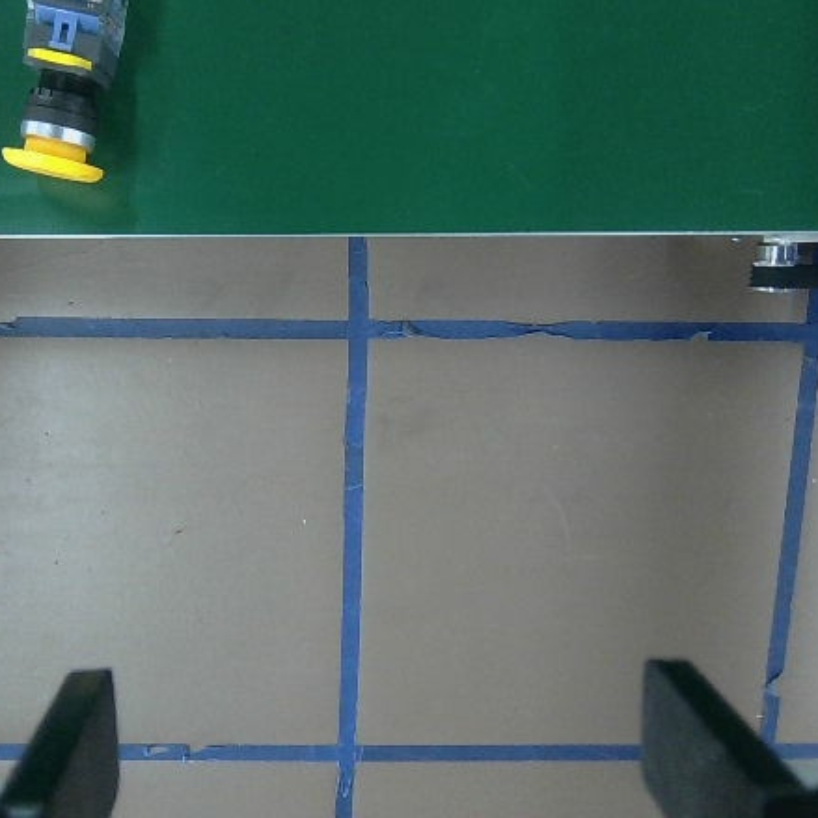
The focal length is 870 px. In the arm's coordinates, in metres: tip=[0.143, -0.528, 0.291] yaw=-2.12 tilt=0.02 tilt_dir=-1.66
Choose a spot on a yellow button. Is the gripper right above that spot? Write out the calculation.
Yellow button: at (64, 92)
Where the gripper would land: (326, 422)
Gap right in the image ~ -0.101 m
Gap up in the image ~ 0.150 m
Image right, in the arm's axes = (cos(yaw), sin(yaw)) = (cos(-2.12), sin(-2.12)) = (-0.522, -0.853)
Image up, in the arm's axes = (-sin(yaw), cos(yaw)) = (0.853, -0.522)
Move = gap right * image right + gap up * image up = -0.101 * (-0.522, -0.853) + 0.150 * (0.853, -0.522) = (0.181, 0.008) m
New position = tip + move = (0.143, -0.528) + (0.181, 0.008) = (0.324, -0.520) m
Distance to move = sqrt(0.181**2 + 0.008**2) = 0.181 m
Lined up (within 0.02 m)? 0.181 >= 0.02, so no
